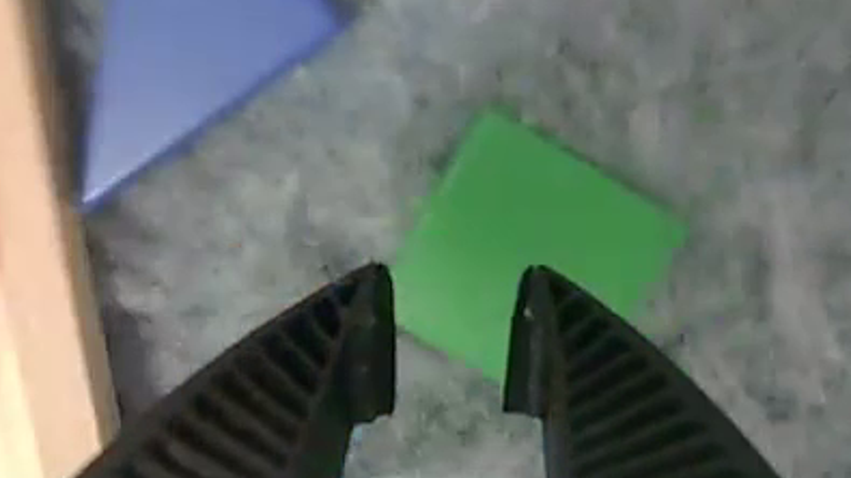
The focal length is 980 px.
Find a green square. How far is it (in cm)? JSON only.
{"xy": [546, 222], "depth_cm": 14.8}
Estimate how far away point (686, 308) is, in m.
0.157
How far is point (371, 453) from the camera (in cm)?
15.9
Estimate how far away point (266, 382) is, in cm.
10.4
